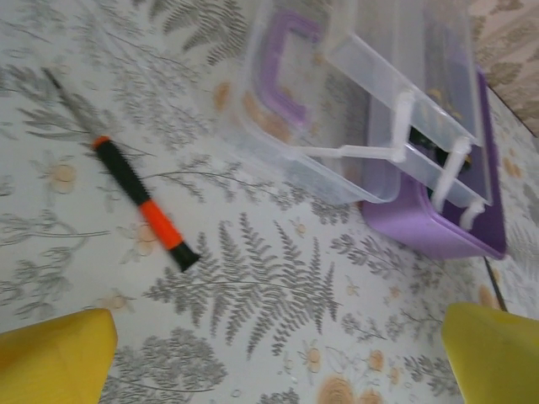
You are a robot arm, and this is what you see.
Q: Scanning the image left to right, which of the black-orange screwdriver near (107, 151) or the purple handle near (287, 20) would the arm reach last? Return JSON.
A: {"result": "the purple handle"}
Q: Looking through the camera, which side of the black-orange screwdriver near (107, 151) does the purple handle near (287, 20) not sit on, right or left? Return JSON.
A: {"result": "left"}
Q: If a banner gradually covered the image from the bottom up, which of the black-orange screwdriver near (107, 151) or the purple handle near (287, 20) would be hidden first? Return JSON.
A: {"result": "the black-orange screwdriver"}
